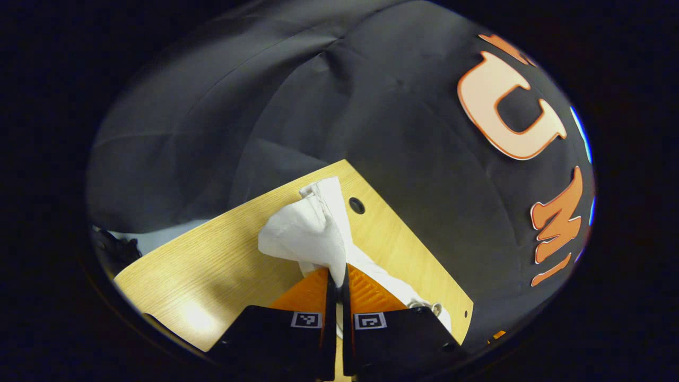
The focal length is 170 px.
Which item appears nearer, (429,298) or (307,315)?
(307,315)

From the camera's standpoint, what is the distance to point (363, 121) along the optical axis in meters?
0.417

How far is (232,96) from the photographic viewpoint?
10.95 inches

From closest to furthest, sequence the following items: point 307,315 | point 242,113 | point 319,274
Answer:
1. point 307,315
2. point 319,274
3. point 242,113

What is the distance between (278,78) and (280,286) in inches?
18.93

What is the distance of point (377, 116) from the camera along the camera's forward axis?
391mm

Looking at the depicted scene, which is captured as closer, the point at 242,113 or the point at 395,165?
the point at 242,113

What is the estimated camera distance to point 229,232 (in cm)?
20.0

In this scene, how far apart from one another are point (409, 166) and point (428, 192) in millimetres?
97

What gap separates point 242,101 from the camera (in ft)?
1.005

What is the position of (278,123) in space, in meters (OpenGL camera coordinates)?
(-0.166, 0.217, -0.406)

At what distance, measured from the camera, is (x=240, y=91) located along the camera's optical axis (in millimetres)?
279

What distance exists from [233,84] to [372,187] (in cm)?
51.1

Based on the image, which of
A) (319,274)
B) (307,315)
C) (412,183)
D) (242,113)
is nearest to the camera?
(307,315)

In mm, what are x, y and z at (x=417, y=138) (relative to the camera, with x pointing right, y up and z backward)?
(196, 157, -373)

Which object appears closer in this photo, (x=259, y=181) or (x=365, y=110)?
(x=365, y=110)

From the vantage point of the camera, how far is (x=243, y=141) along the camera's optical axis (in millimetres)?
423

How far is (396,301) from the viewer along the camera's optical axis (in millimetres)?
81

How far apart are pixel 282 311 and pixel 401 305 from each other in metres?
0.067

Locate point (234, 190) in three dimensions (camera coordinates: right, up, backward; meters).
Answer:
(-0.381, 0.013, -0.534)

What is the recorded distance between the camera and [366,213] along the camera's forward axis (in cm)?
43.0

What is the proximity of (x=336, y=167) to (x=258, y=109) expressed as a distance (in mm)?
291

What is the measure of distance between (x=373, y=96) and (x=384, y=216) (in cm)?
36.9
